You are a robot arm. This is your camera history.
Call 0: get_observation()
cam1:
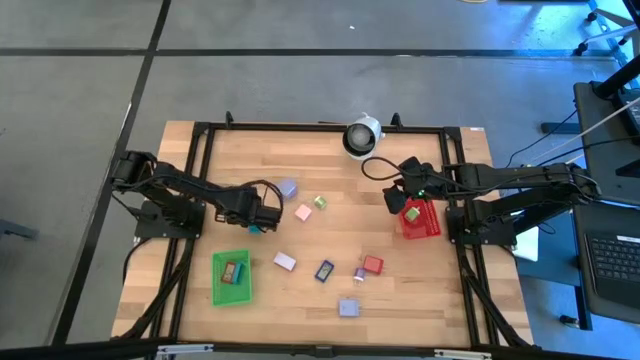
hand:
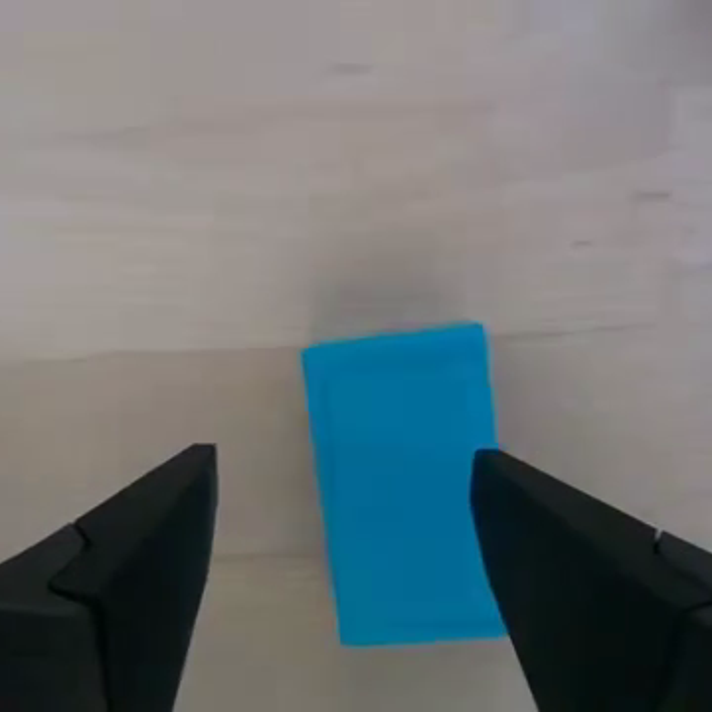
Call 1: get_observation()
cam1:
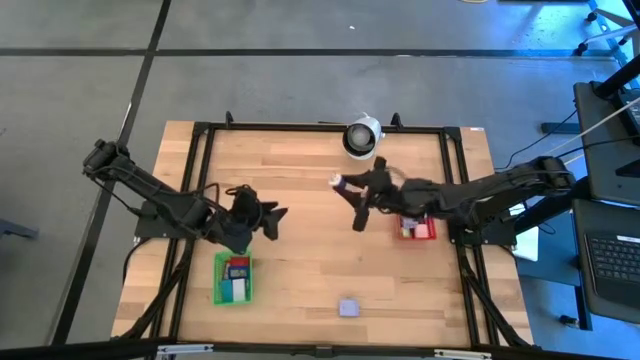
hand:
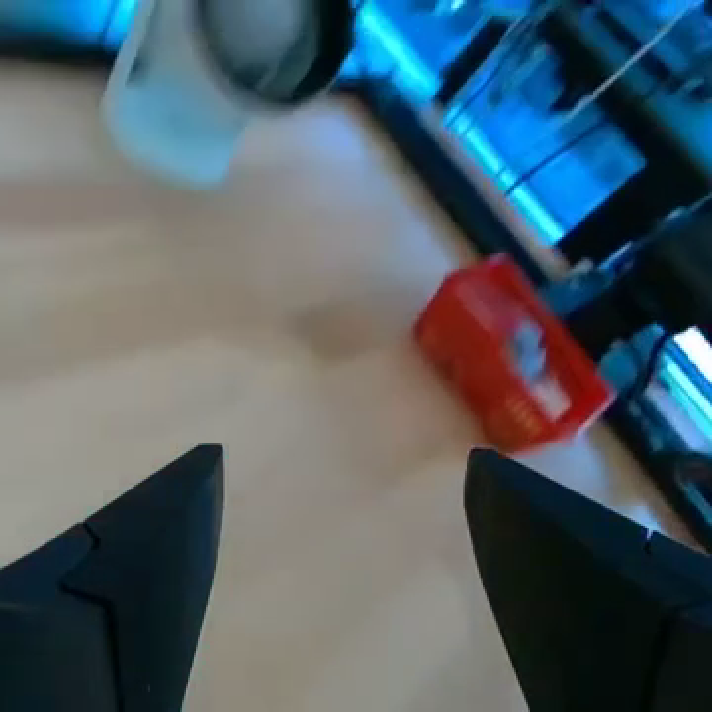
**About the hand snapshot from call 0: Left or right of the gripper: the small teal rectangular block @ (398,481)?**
right

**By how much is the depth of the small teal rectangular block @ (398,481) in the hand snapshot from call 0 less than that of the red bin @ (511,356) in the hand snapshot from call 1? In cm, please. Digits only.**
35.3

